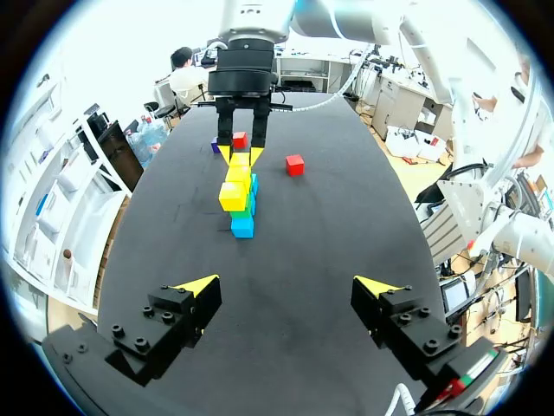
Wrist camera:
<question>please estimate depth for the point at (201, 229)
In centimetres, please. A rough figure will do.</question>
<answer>31 centimetres</answer>
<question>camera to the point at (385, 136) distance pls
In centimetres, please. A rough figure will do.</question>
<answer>171 centimetres</answer>
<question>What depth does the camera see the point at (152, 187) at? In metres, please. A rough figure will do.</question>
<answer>0.37 metres</answer>
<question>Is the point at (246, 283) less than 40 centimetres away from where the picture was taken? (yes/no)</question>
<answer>yes</answer>
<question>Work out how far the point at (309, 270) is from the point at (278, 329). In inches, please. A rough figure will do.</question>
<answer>4 inches</answer>
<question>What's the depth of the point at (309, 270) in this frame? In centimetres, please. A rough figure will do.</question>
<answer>26 centimetres</answer>
